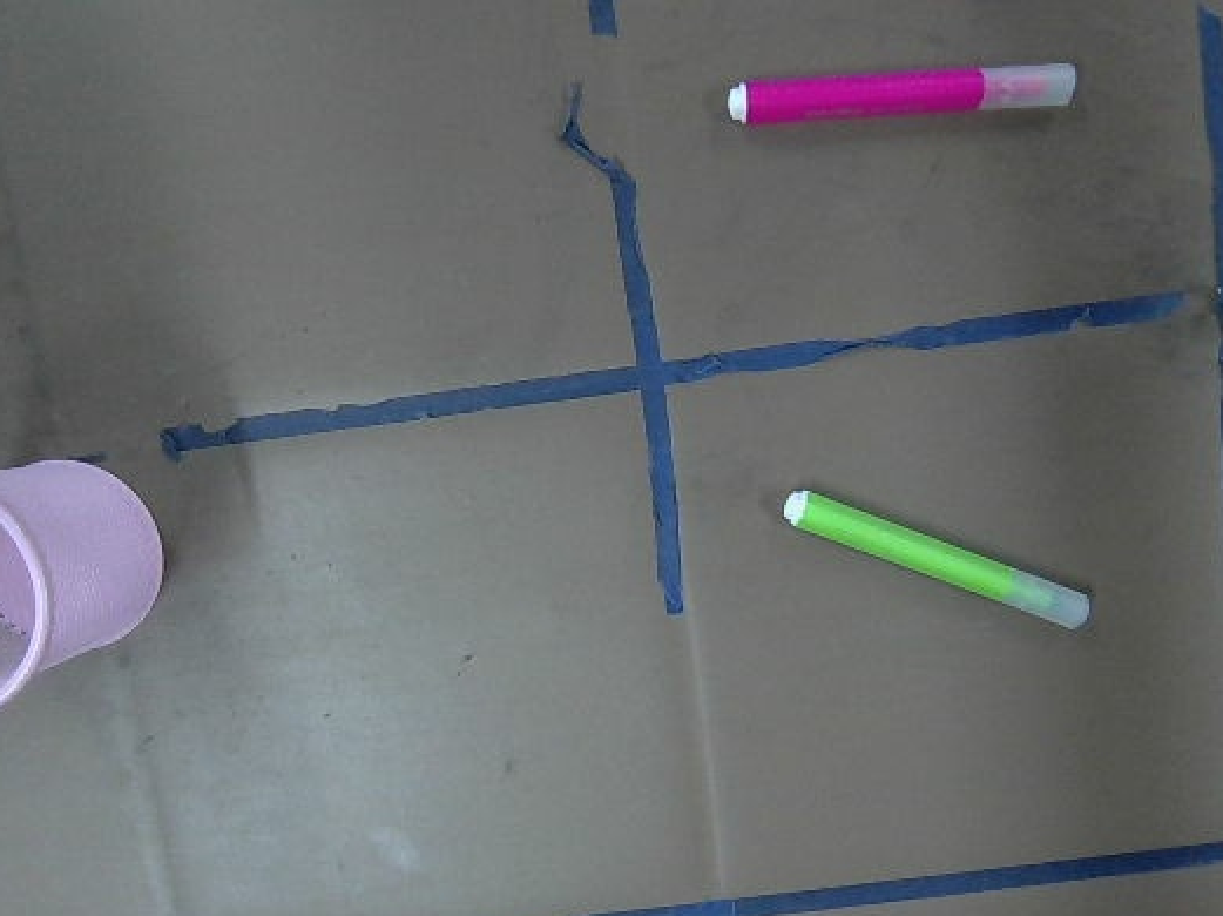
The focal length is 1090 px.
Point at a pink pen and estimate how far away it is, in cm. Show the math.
Location: (904, 95)
Endpoints: (726, 104), (1075, 84)
Size in the image = sqrt((1075 - 726)**2 + (104 - 84)**2) = 350 px
True size ~ 13.6 cm
Distance = focal length * true size / size in the image = 1090 * 13.6 / 350 = 42.4 cm
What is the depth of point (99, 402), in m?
0.457
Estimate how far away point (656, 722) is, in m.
0.477
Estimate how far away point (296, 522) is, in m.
0.465
